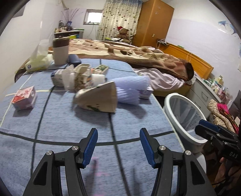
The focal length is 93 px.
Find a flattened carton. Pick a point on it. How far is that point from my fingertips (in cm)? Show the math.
Where the fingertips would meet: pixel (119, 129), depth: about 13.1 cm
Flattened carton: pixel (99, 98), depth: about 19.0 cm
Forward = object depth - fingertip depth = 19.0 - 13.1 = 5.9 cm
Right of the fingertips: about -4.2 cm
Down from the fingertips: about -5.0 cm
Total distance = sqrt(forward^2 + right^2 + down^2) = sqrt(5.9^2 + (-4.2)^2 + (-5.0)^2) = 8.8 cm
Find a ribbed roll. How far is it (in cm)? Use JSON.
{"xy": [131, 90], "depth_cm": 22.6}
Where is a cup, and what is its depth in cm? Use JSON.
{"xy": [60, 50], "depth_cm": 29.1}
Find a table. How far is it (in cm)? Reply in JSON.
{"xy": [63, 120], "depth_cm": 16.5}
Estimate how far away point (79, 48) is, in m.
0.749
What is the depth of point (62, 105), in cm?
19.2
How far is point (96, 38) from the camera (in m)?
2.057
